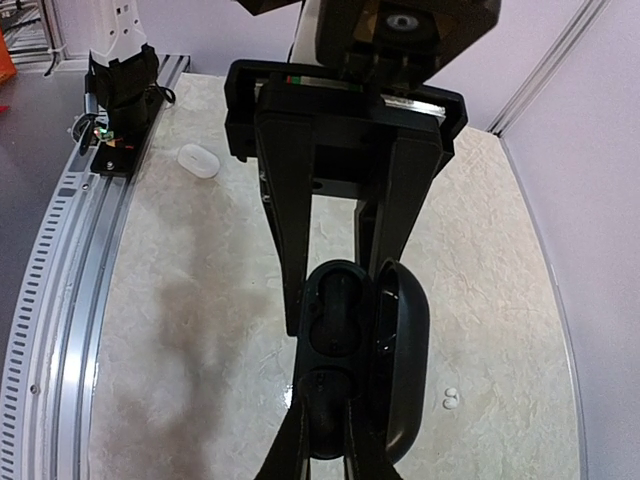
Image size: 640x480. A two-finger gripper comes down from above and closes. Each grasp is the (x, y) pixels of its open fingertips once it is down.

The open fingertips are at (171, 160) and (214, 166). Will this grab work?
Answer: No

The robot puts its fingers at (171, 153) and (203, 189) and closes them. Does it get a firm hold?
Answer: No

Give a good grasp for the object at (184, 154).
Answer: [[181, 181], [214, 149]]

